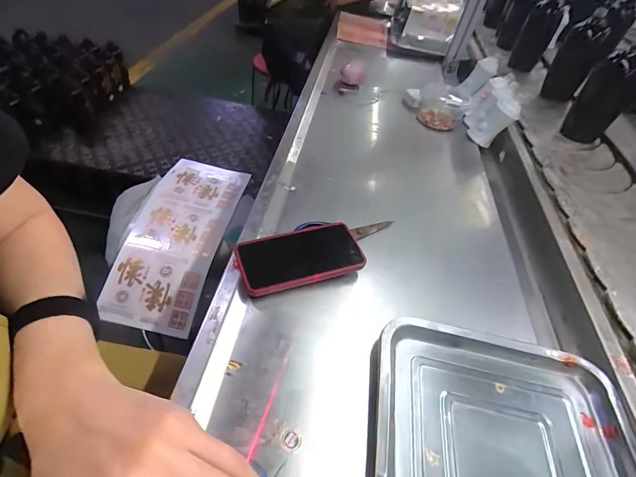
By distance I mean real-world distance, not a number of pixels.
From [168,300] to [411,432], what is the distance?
0.540m

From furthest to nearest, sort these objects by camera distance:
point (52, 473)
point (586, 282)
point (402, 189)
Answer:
1. point (402, 189)
2. point (586, 282)
3. point (52, 473)

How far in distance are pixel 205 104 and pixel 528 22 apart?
1.186 meters

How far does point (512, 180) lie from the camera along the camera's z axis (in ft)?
2.655

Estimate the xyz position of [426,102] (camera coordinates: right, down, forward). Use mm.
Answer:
(265, -338, 928)

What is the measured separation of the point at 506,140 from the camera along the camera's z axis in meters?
0.850

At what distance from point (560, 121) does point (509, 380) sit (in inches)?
32.07

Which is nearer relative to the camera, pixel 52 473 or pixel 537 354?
pixel 52 473

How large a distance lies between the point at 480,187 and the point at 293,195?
380mm

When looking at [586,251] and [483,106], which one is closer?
[586,251]

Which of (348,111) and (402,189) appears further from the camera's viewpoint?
(402,189)

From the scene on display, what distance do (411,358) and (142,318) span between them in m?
0.547

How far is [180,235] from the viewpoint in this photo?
814mm

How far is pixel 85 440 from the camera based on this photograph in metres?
0.185

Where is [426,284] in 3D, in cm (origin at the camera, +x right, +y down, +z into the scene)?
(29.9, 13.0, 104.8)

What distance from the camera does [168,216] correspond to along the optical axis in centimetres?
84.1

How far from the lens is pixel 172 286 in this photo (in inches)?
28.96

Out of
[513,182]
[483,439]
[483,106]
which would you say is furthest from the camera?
[483,106]

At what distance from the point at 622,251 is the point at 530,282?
0.239 meters

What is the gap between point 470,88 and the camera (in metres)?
1.133

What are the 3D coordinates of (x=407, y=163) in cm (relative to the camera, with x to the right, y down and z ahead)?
(23.9, -20.6, 101.3)

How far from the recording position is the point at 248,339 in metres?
0.408

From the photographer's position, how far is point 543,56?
1.241 metres
